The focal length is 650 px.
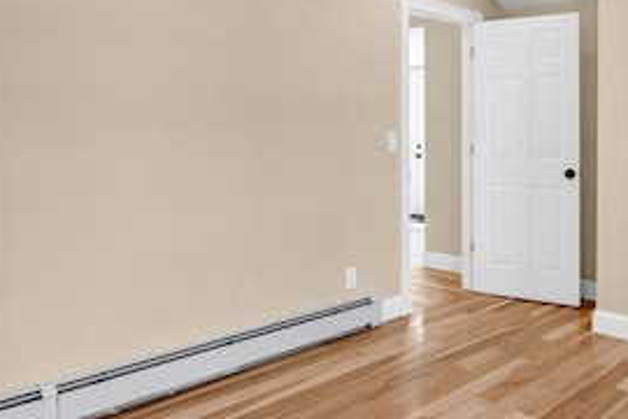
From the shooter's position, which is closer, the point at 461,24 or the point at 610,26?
the point at 610,26

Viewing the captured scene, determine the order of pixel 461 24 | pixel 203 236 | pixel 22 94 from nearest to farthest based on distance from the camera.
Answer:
pixel 22 94, pixel 203 236, pixel 461 24

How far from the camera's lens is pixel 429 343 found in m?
3.75

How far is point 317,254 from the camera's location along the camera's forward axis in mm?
3762

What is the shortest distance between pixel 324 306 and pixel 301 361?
1.29 ft

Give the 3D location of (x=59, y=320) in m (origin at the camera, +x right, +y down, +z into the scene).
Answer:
(-1.03, 0.44, 2.88)

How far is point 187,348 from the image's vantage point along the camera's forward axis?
319 centimetres

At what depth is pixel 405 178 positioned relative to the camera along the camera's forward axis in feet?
13.7

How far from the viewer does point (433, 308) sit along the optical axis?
4.42m

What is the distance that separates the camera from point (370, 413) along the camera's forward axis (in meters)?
2.90

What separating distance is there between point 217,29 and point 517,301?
2.78m

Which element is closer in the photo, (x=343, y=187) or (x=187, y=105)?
(x=187, y=105)

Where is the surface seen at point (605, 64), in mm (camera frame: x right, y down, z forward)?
(1718, -854, 3608)

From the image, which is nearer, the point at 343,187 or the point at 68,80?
the point at 68,80

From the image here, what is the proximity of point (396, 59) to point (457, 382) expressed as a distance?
1.96 meters

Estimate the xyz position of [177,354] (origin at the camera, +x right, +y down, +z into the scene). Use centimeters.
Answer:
(-60, 64, 314)

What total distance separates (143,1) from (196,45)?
1.05 feet

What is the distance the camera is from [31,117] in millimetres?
2727

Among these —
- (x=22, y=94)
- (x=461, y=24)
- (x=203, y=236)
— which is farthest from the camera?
(x=461, y=24)

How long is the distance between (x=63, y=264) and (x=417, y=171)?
5788mm

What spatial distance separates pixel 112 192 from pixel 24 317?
0.60m

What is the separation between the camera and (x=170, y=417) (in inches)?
116

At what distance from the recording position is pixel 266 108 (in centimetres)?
343
